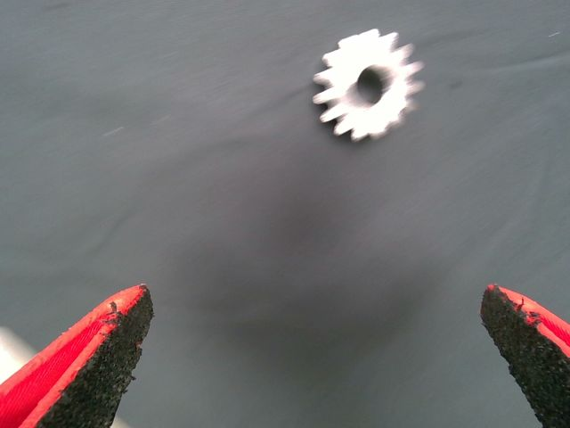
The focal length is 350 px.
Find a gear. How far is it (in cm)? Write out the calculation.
Location: (367, 53)
Opposite edges: (331, 120), (405, 45)
Span in the image = √((405 − 331)² + (120 − 45)²) = 105 px
Actual span ≈ 4.8 cm
Depth = focal length × actual span / span in the image = 350 × 4.8 / 105 = 16.0 cm
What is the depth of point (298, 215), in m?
0.178
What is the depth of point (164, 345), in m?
0.196
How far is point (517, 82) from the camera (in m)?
0.166
